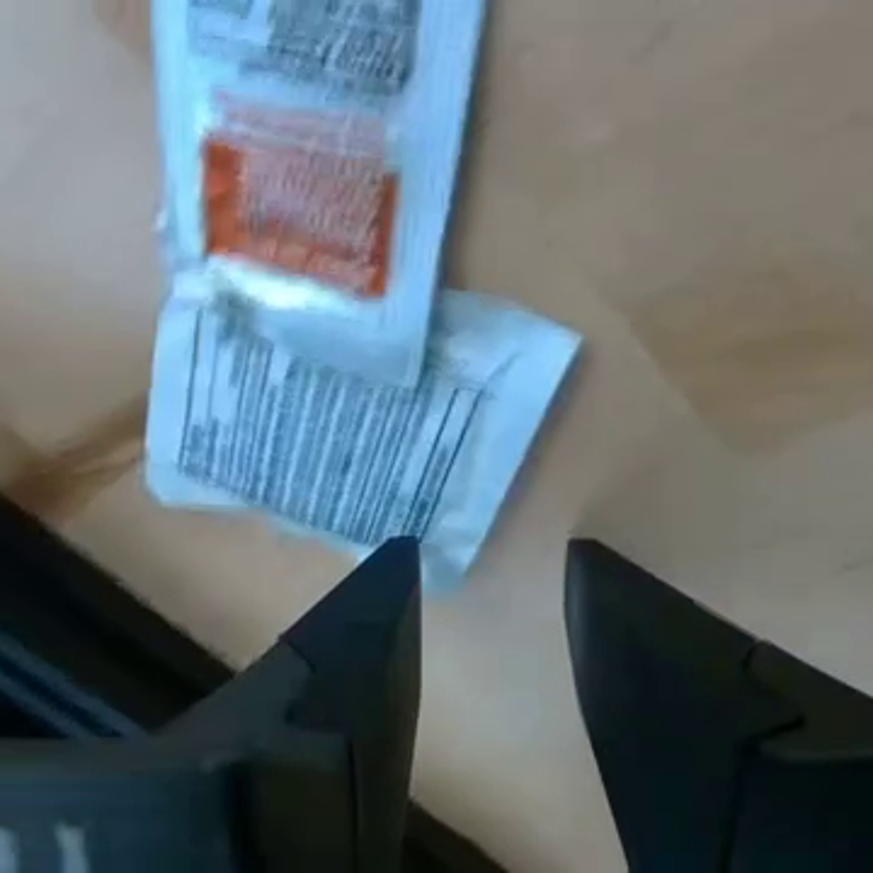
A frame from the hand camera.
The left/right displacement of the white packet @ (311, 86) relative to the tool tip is 2.1 cm left.
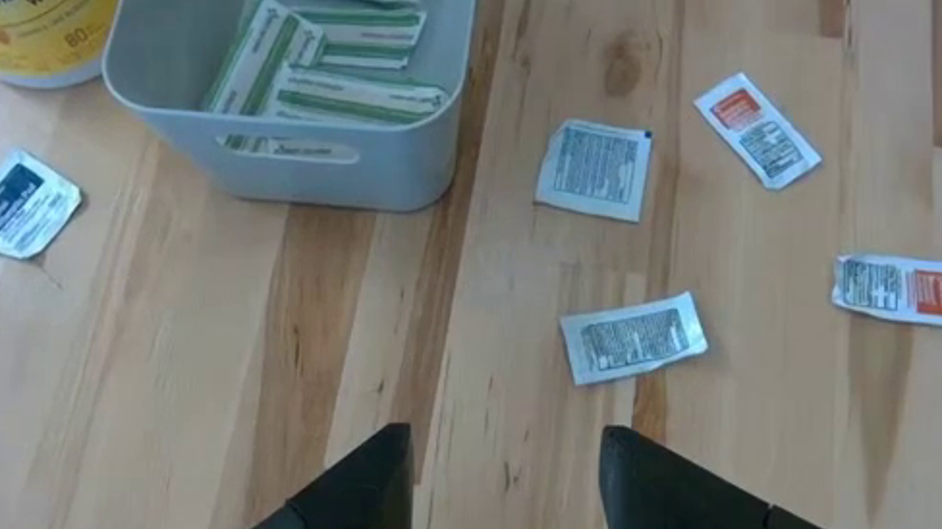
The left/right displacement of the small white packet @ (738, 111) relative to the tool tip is 13.0 cm right.
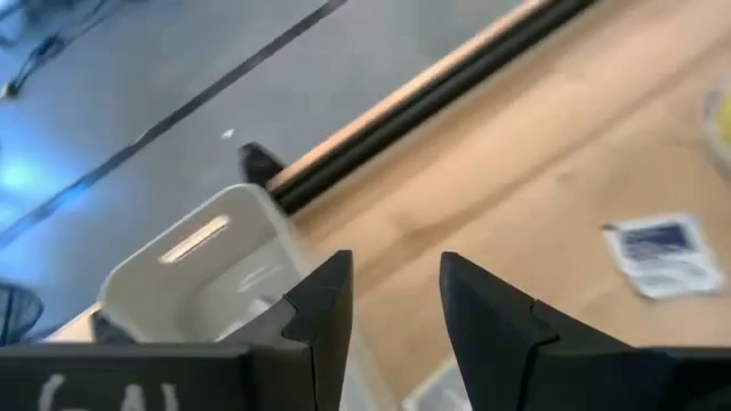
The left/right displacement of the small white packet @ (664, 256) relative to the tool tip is 17.7 cm right.
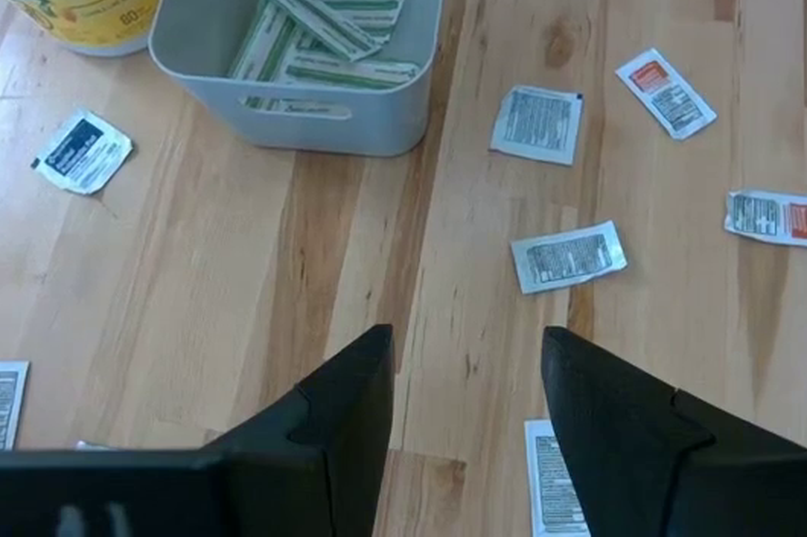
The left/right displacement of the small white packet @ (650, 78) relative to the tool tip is 13.0 cm right.
